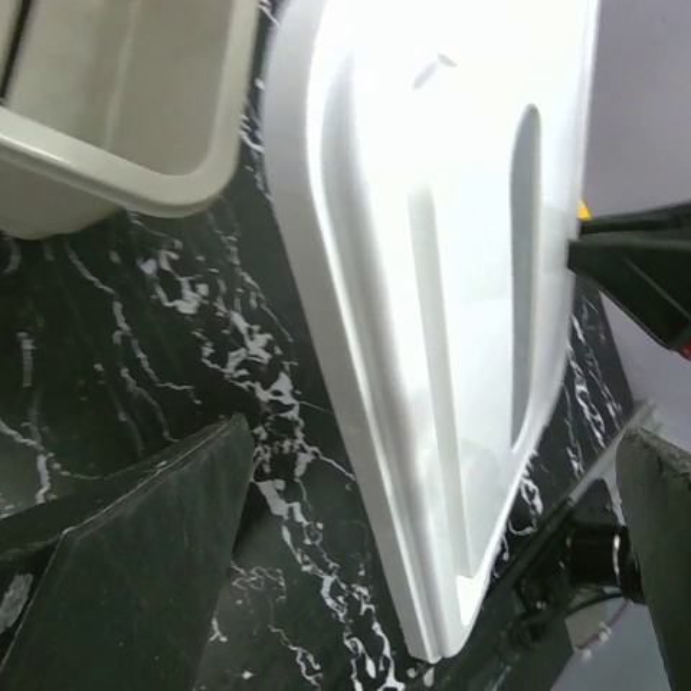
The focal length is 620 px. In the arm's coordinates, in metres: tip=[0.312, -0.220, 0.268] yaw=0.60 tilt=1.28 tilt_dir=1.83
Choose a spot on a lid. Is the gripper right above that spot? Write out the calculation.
Lid: at (444, 288)
Spot straight below the gripper: (364, 432)
Error right in the picture: about 0.010 m
Error up in the picture: about 0.038 m
Picture right, in the arm's axes = (cos(yaw), sin(yaw)) = (cos(0.60), sin(0.60)) = (0.825, 0.565)
Picture up, in the arm's axes = (-sin(yaw), cos(yaw)) = (-0.565, 0.825)
Move = error right * picture right + error up * picture up = 0.010 * (0.825, 0.565) + 0.038 * (-0.565, 0.825) = (-0.013, 0.037) m
New position = tip + move = (0.312, -0.220) + (-0.013, 0.037) = (0.299, -0.183) m
Distance to move = sqrt((-0.013)^2 + 0.037^2) = 0.039 m
Lined up (within 0.02 m)? 0.039 >= 0.02, so no
